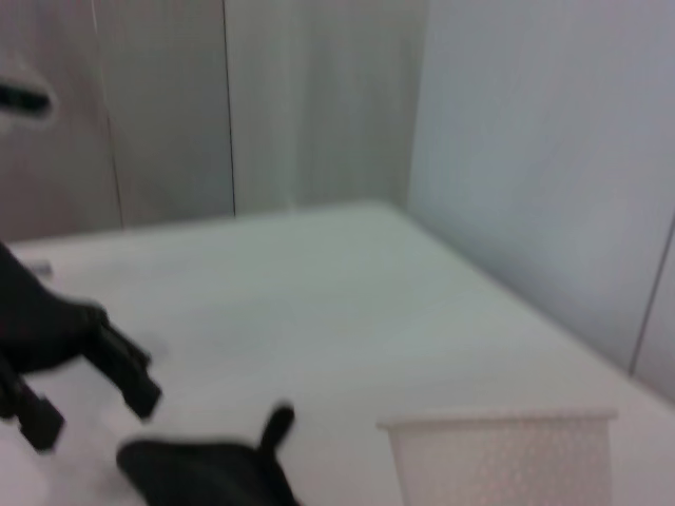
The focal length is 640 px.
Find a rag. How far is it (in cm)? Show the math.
Position in the image: (201, 468)
Edge pixels: (117, 464), (275, 455)
Size in the image = sqrt((275 - 117)^2 + (464 - 455)^2) = 158 px
Real size ≈ 9.5 cm
Distance from the camera = focal length * real size / size in the image = 640 * 9.5 / 158 = 38.5 cm
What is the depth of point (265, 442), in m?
0.433
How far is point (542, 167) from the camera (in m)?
0.638
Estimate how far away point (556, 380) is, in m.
0.532
